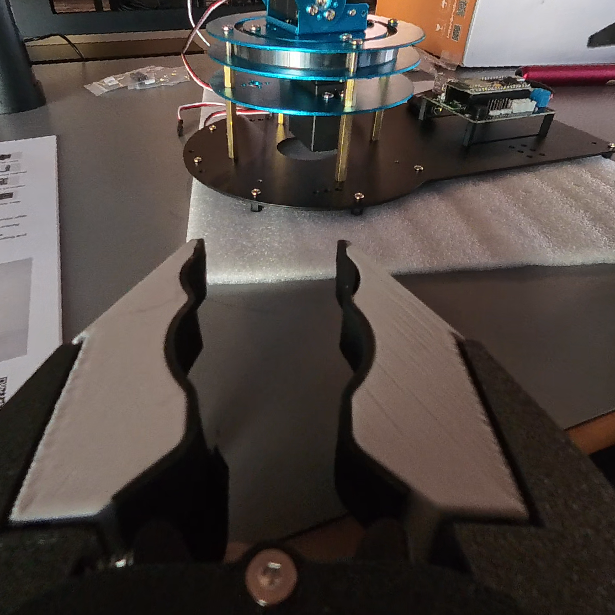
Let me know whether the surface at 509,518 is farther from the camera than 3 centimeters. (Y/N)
Y
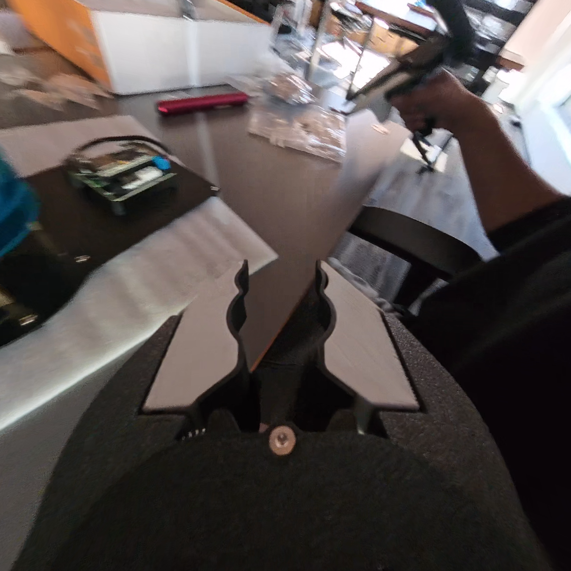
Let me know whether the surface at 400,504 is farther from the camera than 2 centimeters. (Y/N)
Y
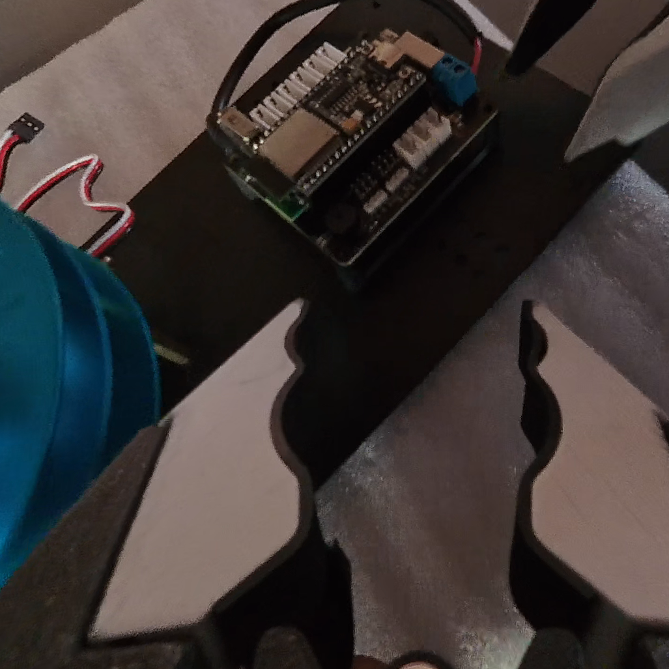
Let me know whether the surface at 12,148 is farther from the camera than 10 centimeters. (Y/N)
Y
